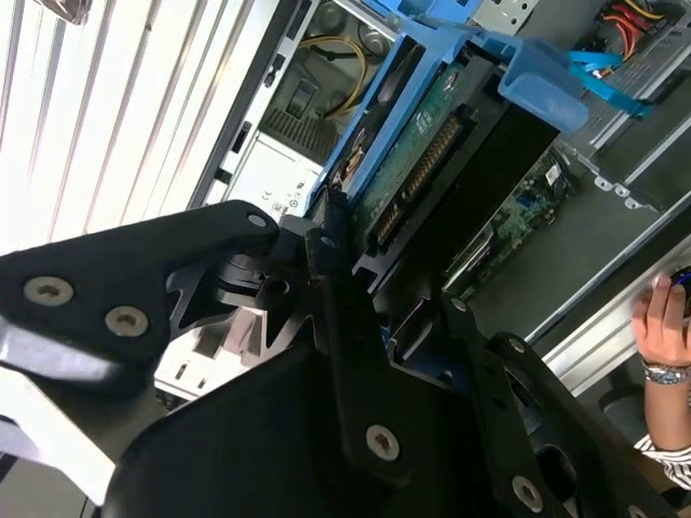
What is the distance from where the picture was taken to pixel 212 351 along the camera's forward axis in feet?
2.056

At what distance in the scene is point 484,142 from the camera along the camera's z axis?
110 millimetres

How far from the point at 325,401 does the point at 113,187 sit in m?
0.554

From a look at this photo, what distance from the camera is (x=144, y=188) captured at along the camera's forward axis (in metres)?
0.532

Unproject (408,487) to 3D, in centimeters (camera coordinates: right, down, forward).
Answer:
(1.0, 3.5, 6.4)

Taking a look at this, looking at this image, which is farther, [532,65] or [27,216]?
[27,216]

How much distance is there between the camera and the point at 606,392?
781mm

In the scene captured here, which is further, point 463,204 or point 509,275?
point 509,275

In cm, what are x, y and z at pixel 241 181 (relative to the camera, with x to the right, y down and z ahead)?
(-8.3, -6.1, 35.0)

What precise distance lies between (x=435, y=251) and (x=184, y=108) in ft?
1.447

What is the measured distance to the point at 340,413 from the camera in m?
0.066

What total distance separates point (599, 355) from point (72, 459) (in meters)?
0.740

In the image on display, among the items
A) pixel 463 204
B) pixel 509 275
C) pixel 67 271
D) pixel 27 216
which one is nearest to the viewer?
pixel 67 271

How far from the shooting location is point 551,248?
0.471 m

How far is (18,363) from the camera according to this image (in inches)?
2.43

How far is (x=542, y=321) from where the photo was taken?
407 mm

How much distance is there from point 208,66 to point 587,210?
43.0 centimetres
